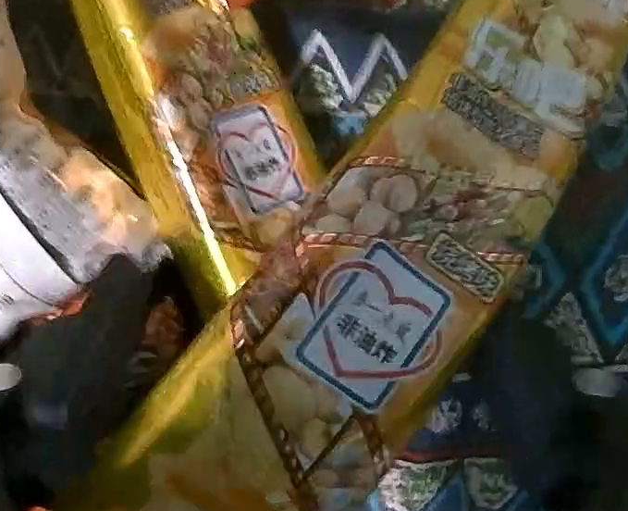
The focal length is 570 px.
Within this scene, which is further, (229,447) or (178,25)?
(178,25)

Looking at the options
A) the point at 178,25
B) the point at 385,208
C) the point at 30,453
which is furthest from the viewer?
the point at 178,25

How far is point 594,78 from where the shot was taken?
3.83 inches

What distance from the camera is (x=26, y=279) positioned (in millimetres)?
125

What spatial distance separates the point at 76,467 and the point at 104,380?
0.57 inches

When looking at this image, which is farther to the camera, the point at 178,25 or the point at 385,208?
the point at 178,25

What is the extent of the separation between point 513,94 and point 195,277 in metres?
0.078

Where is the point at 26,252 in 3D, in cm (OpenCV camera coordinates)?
(-6.5, 0.2, 11.9)

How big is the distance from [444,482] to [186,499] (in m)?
0.103

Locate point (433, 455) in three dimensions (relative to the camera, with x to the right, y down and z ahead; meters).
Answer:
(0.035, 0.061, 0.160)

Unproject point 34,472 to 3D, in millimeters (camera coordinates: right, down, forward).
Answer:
(-37, 32, 69)

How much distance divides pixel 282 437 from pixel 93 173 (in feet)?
0.251

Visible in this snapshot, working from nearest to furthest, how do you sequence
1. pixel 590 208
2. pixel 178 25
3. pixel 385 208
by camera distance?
pixel 385 208 < pixel 178 25 < pixel 590 208

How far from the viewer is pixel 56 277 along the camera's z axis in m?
0.126

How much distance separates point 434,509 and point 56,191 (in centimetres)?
13.8

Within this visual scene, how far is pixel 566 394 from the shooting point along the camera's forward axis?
0.260 feet

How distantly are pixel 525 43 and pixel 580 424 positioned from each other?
0.067m

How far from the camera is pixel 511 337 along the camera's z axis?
9.2cm

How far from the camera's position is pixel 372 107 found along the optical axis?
0.154 meters

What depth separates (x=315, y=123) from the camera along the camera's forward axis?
15.6cm

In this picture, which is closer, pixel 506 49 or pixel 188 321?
pixel 506 49

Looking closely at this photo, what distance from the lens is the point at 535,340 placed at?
0.298ft

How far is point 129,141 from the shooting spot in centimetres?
12.7
